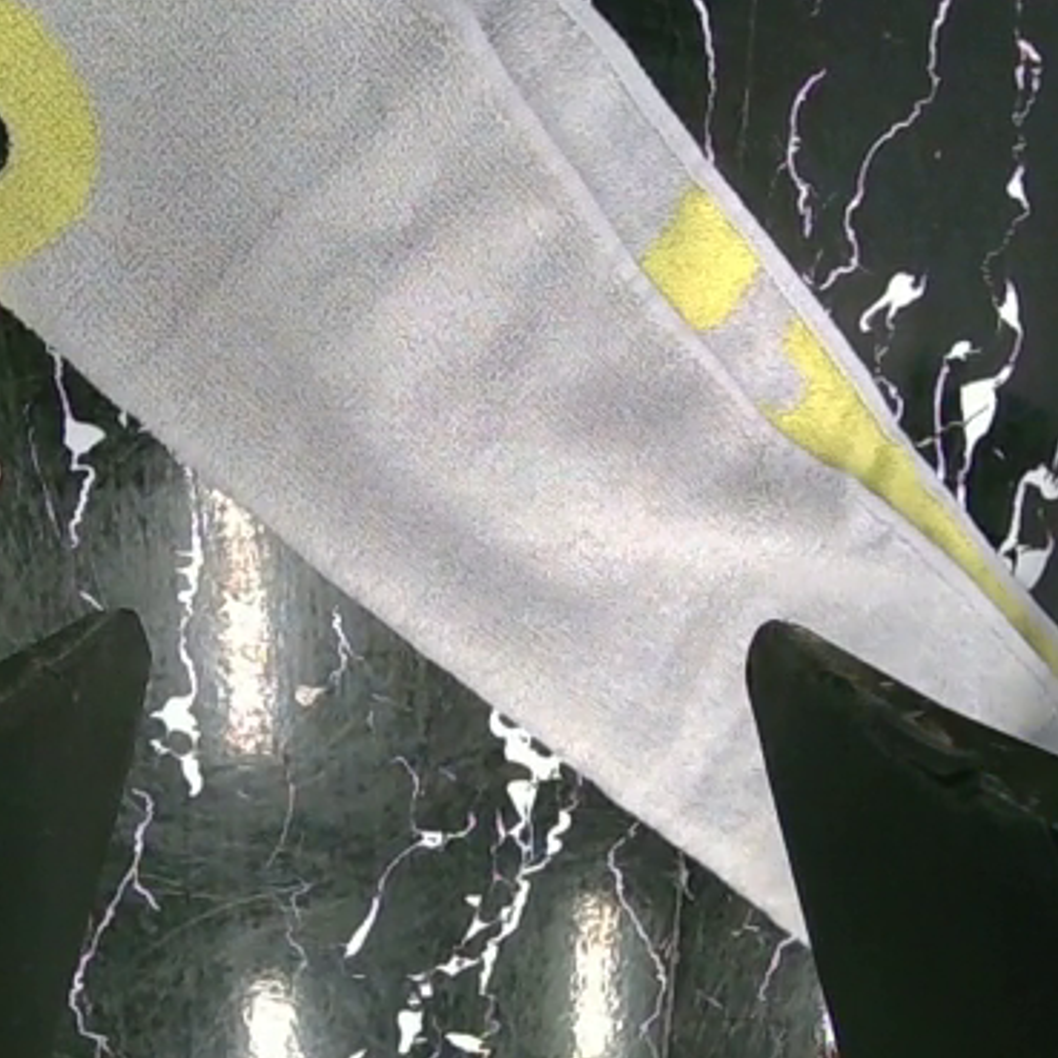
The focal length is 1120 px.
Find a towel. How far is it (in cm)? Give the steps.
Location: (236, 81)
Opposite edges: (144, 422), (600, 20)
Apparent span = √((600 − 144)² + (422 − 20)²) = 608 px
True span ≈ 13.7 cm
Depth = focal length × true span ÷ apparent span = 1120 × 13.7 ÷ 608 = 25.2 cm
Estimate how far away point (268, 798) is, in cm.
27.7
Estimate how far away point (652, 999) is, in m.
0.34
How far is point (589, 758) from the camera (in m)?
0.31
